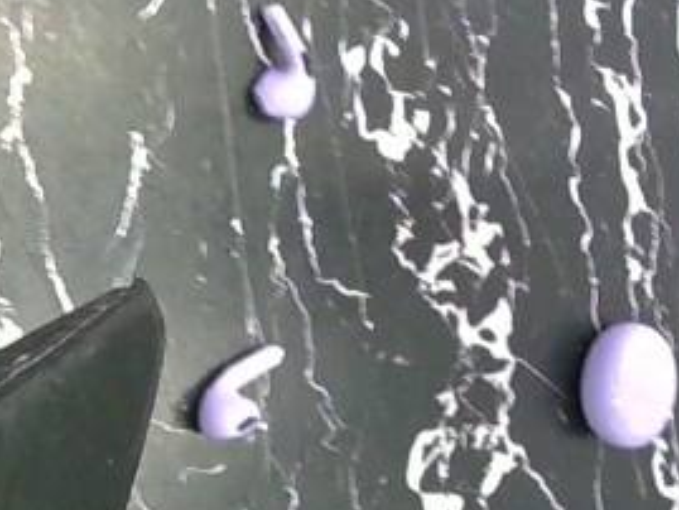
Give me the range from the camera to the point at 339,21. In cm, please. 30.5 cm.
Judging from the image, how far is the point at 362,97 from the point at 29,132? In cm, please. 10.7 cm.
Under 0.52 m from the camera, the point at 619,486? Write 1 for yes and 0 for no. 1
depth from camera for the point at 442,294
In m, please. 0.340 m.
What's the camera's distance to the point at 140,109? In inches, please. 10.5 in.
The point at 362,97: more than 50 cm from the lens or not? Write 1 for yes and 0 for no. 0
